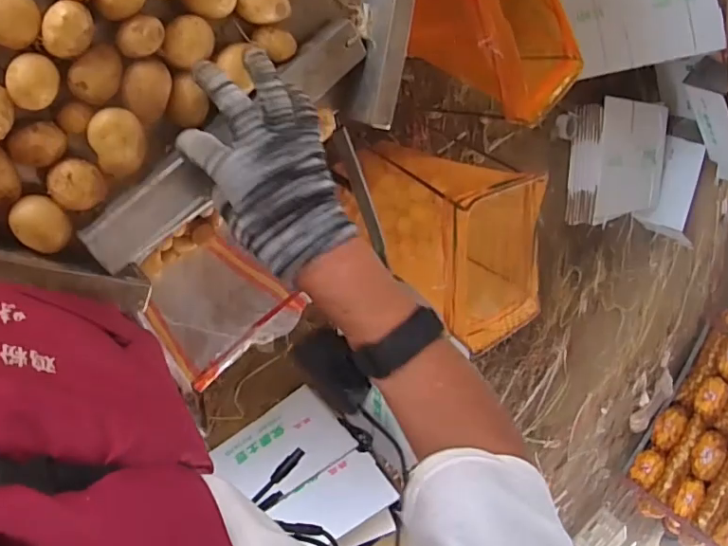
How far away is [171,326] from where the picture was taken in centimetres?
73.6

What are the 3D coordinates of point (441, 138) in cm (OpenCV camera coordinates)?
(21.8, -34.5, 152.6)

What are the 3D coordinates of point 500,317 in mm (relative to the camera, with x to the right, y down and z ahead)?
(261, 84, 1073)

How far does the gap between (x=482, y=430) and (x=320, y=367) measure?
131mm

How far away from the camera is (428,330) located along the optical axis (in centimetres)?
41.0

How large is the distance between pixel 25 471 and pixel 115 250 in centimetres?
21.5

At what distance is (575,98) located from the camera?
5.895 ft

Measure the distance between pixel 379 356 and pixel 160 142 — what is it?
246mm

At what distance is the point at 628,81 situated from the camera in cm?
171.2

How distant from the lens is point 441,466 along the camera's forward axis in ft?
1.162

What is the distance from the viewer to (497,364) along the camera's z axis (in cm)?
202.1

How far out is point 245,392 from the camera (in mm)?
1493

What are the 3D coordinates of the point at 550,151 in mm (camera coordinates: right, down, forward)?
(633, -360, 1816)

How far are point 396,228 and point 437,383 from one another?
0.903 meters

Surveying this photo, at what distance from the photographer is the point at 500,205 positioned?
1082mm

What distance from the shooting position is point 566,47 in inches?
34.81
